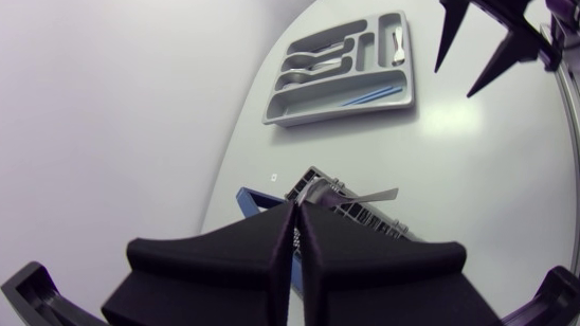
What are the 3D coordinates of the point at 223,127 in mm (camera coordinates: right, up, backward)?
(-222, 116, -775)

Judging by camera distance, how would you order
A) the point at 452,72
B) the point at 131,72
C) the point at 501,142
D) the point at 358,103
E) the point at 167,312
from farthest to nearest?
the point at 131,72 > the point at 358,103 > the point at 452,72 > the point at 501,142 > the point at 167,312

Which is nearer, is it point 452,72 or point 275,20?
point 452,72

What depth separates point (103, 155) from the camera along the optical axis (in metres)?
0.492

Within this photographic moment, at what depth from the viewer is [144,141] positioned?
22.89 inches

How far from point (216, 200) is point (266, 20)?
0.746 metres

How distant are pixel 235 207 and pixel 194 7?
66.6cm

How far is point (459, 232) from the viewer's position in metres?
0.269

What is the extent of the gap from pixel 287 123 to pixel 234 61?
0.393 meters

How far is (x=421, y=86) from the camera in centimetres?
38.8

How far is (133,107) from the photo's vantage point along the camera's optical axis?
0.549 m

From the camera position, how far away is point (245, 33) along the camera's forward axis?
812mm

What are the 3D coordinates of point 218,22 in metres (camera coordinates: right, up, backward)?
(-0.260, 0.493, -0.722)

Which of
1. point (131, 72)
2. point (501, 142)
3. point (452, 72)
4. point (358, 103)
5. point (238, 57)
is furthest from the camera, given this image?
point (238, 57)

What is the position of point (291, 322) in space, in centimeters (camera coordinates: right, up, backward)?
(0.1, -30.8, -38.9)

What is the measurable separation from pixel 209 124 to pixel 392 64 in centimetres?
56.6

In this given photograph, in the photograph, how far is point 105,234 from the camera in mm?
490

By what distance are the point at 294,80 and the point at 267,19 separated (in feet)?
1.588

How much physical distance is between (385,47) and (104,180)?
77.8cm

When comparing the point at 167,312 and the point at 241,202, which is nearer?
the point at 167,312

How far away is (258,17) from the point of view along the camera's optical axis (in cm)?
85.3

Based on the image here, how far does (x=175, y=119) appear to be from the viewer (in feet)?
2.126

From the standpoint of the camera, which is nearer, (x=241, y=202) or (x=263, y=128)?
(x=241, y=202)
